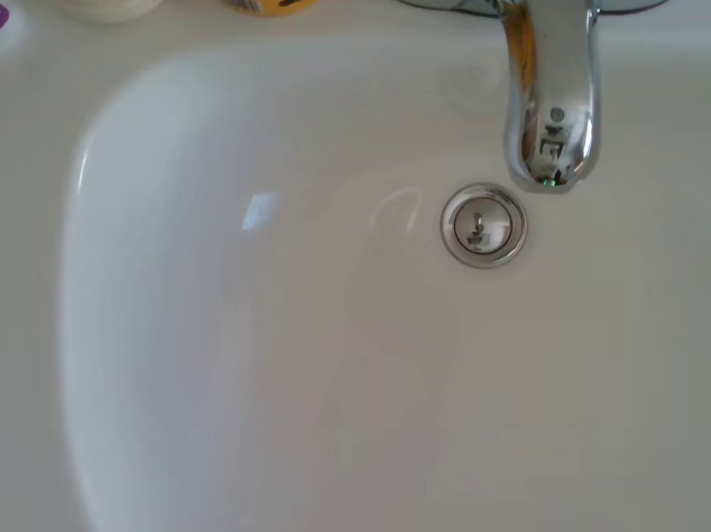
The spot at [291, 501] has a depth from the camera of 40.5 cm.
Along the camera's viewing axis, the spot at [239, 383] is 41.7 cm out.
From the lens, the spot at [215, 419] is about 41.3 cm away.
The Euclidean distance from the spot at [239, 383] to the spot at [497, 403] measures 15.9 cm.
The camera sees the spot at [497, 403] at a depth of 41.1 cm.
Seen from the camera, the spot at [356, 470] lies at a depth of 40.9 cm.
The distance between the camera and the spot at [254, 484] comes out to 40.7 cm.
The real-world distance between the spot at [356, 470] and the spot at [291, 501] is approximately 4.3 cm.
